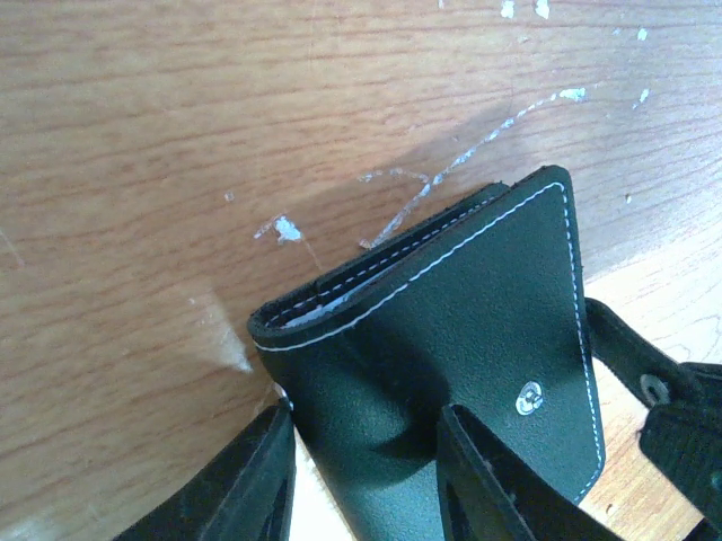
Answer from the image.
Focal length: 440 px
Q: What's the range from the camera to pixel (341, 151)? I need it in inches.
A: Approximately 3.5 in
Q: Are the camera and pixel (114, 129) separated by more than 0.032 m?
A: Yes
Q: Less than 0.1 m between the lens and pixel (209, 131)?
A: Yes
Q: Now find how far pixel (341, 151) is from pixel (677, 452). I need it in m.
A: Approximately 0.099 m
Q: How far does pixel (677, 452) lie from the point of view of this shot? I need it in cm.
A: Approximately 9.7 cm
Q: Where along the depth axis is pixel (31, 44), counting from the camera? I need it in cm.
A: Approximately 6.2 cm
